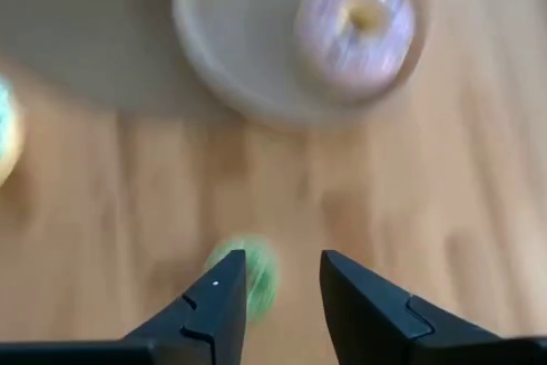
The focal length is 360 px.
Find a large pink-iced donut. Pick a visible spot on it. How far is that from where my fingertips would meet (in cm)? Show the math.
Where the fingertips would meet: pixel (288, 264), depth ≈ 10.9 cm
Large pink-iced donut: pixel (353, 32), depth ≈ 23.9 cm
Ahead = object depth - fingertip depth = 23.9 - 10.9 = 13.0 cm
Right of the fingertips ≈ 5.6 cm
Down from the fingertips ≈ -13.1 cm
Distance = sqrt(ahead^2 + right^2 + down^2) = sqrt(13.0^2 + 5.6^2 + (-13.1)^2) = 19.3 cm
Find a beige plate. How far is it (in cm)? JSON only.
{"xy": [237, 37], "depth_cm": 25.9}
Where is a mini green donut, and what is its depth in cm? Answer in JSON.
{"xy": [262, 261], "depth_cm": 23.2}
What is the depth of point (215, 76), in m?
0.251
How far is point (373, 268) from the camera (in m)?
0.260
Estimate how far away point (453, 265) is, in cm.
27.0
